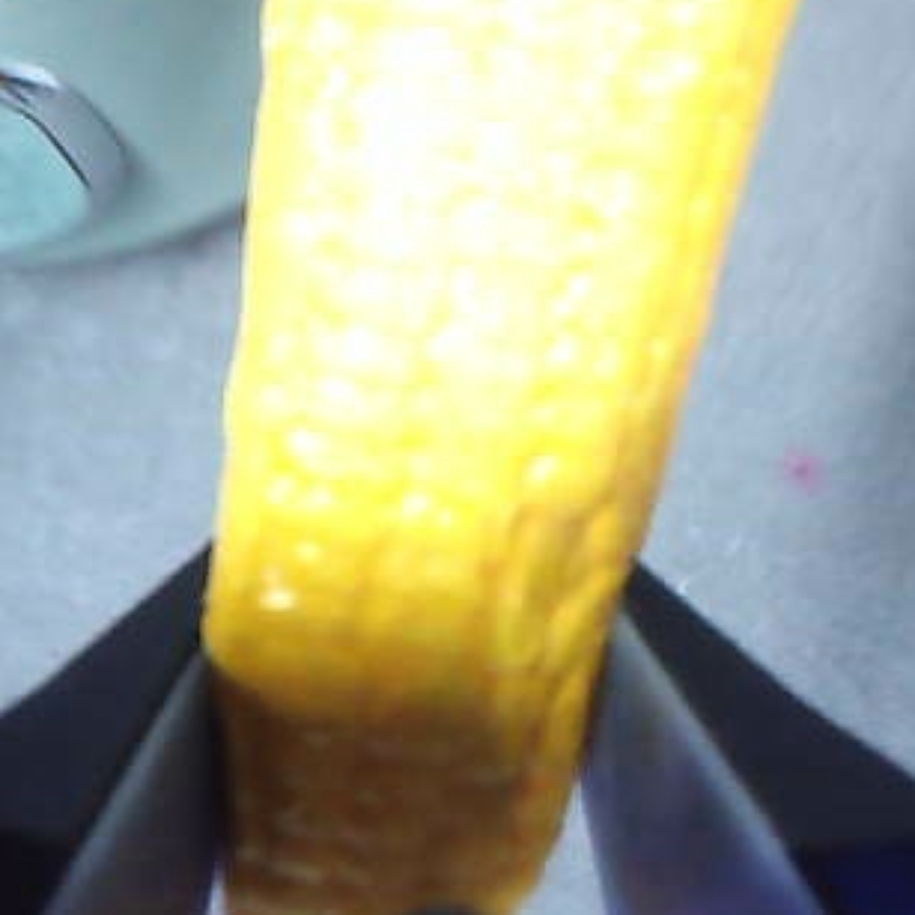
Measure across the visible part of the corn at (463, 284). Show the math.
Actual size ≈ 3.8 cm
Opposite edges: (246, 264), (709, 308)
Size in the image = sqrt((709 - 246)^2 + (308 - 264)^2) = 465 px
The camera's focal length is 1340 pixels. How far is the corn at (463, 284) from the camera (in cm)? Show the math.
Distance from the camera = focal length * actual size / size in the image = 1340 * 3.8 / 465 = 11.0 cm
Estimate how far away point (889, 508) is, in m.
0.35
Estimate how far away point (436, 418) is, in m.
0.11
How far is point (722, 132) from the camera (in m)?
0.10
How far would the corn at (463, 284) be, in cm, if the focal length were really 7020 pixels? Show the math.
Distance from the camera = focal length * actual size / size in the image = 7020 * 3.8 / 465 = 57.4 cm
